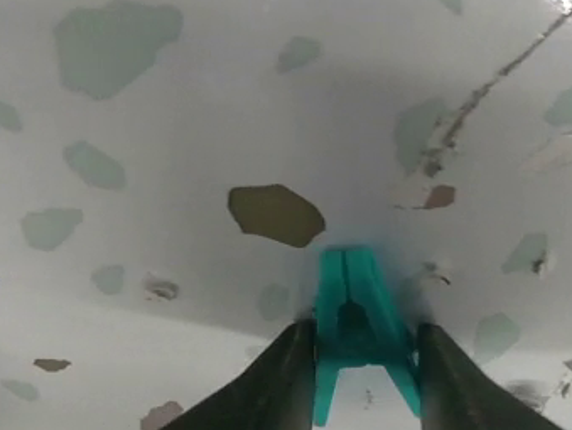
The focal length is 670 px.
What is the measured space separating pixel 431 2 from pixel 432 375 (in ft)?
0.21

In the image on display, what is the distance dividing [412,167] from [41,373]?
4.30 inches

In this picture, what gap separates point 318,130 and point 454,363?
4.7 cm

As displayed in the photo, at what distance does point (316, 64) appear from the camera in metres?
0.11

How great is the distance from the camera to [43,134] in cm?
12.5

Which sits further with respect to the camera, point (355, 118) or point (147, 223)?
point (147, 223)

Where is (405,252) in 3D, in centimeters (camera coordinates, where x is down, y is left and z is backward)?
(0.7, -2.4, -13.1)

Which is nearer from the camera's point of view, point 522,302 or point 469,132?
point 469,132

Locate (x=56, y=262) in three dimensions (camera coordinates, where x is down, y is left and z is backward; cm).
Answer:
(1.0, 4.8, -14.5)

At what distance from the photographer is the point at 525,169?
116 mm

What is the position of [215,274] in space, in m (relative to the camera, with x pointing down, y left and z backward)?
(0.013, 0.014, -0.142)

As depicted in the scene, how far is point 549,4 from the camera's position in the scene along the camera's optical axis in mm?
98

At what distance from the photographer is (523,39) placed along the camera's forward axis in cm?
10.2

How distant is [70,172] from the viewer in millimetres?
130

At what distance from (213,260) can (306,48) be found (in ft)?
0.17

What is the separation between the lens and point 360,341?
0.461ft

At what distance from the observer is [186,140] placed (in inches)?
4.81

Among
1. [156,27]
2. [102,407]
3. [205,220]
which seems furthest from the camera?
[102,407]

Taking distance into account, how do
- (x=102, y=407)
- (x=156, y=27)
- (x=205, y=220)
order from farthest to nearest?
(x=102, y=407), (x=205, y=220), (x=156, y=27)

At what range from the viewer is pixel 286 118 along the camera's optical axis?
11.7 centimetres

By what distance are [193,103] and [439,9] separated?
0.04 metres

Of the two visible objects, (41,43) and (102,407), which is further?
(102,407)

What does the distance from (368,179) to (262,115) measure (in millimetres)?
22
